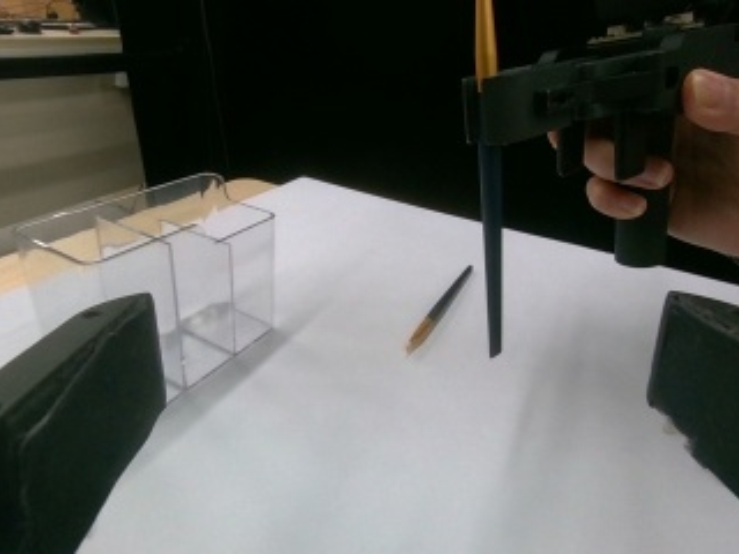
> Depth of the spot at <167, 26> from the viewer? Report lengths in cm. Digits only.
123.6
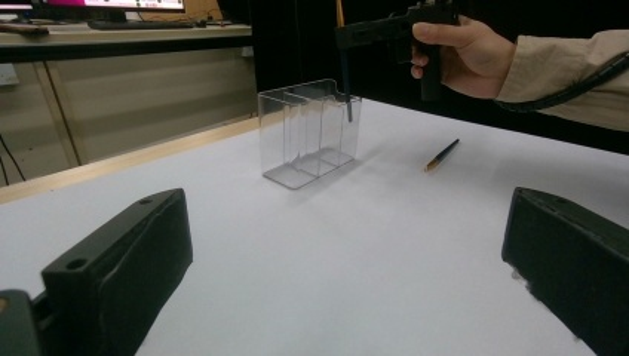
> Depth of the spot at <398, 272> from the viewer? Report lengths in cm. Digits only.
25.7
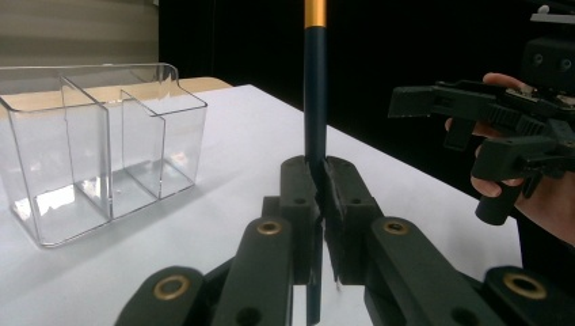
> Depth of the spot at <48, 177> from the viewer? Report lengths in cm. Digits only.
16.4
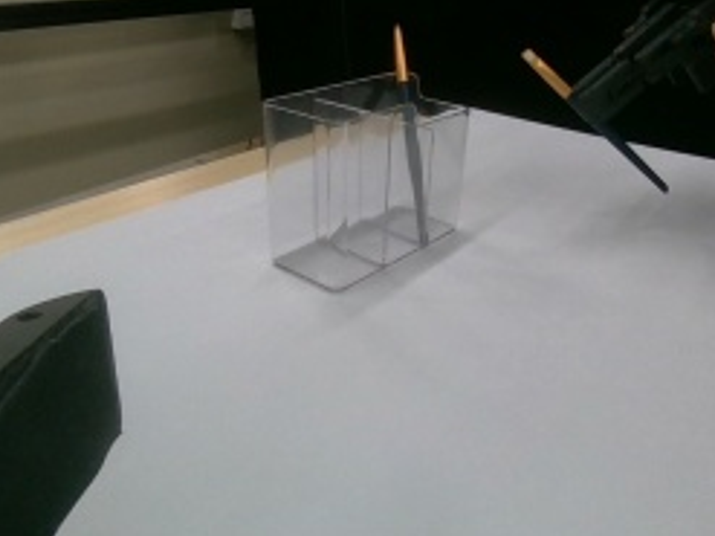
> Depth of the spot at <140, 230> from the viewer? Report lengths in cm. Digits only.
42.6
